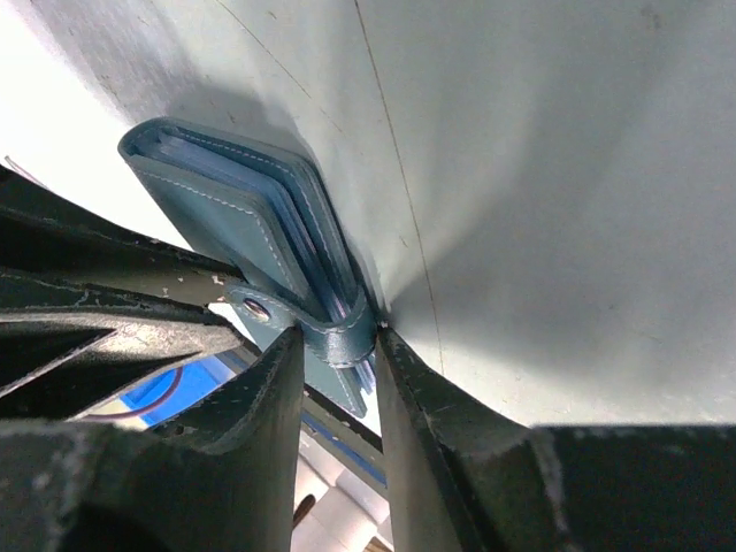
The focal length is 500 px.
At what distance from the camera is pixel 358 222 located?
0.116m

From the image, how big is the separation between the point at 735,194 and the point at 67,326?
0.150 m

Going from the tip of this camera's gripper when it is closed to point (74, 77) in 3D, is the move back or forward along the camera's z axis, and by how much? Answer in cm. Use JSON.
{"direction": "forward", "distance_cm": 3.9}

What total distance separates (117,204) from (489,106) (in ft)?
0.995

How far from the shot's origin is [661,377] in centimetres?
8.4

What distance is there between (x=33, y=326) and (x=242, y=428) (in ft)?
0.321

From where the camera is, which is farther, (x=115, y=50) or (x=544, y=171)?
(x=115, y=50)

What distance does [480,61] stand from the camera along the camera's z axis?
6.5 centimetres

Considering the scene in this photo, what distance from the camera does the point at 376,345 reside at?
0.139 meters

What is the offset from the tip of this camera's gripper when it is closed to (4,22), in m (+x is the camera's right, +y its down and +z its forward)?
(-0.145, -0.125, 0.050)

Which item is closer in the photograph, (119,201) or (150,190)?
(150,190)

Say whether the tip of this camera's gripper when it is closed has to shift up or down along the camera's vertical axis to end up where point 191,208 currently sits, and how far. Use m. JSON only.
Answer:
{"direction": "up", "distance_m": 0.037}

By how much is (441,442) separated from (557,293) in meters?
0.036

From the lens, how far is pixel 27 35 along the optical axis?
7.47 inches

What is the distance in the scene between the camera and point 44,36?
0.579 feet

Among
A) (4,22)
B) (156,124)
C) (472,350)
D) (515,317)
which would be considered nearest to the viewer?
(515,317)

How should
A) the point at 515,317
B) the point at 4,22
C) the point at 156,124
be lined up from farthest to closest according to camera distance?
the point at 4,22
the point at 156,124
the point at 515,317

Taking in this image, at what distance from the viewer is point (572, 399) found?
108 millimetres

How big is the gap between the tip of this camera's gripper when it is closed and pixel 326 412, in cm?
17.5

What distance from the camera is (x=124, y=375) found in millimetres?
155

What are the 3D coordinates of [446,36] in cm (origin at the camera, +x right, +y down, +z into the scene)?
(1.0, -3.2, 6.6)

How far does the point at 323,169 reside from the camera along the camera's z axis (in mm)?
110

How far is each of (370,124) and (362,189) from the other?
18 millimetres

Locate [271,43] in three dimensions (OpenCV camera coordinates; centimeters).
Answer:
(-1.8, -4.3, 9.1)

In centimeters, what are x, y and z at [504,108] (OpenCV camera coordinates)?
(1.8, -2.3, 6.8)

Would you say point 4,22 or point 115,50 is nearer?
point 115,50

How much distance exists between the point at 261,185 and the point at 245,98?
0.79 inches
